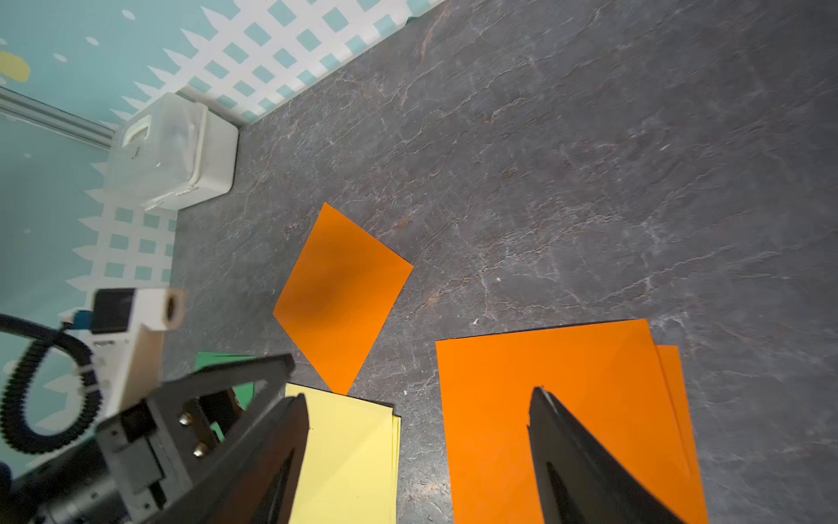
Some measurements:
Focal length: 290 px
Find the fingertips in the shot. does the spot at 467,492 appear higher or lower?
lower
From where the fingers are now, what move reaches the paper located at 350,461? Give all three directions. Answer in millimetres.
left: 76, down: 280, forward: 150
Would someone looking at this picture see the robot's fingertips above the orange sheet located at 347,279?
no
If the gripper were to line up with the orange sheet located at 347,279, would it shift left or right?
left
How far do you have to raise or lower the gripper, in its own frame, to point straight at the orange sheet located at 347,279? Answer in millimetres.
down: 123
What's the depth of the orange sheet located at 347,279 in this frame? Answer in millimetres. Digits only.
407
